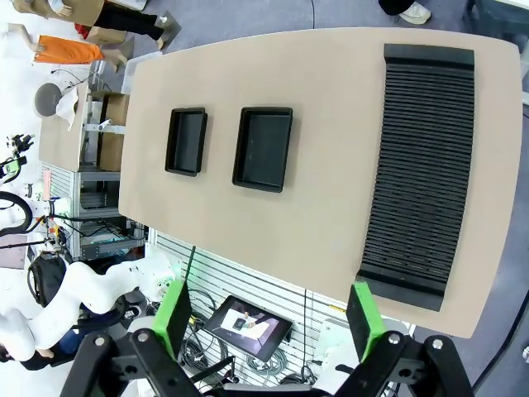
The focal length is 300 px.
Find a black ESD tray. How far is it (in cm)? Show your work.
Location: (261, 153)
Edge pixels: (256, 189), (267, 108)
Size in the image = sqrt((267 - 256)^2 + (189 - 108)^2) = 82 px
Actual size ≈ 19.1 cm
Depth = focal length * actual size / size in the image = 300 * 19.1 / 82 = 69.9 cm
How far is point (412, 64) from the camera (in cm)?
46.7
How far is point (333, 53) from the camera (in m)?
0.58
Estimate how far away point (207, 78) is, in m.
0.78
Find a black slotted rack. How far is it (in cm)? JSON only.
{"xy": [419, 196], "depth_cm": 49.1}
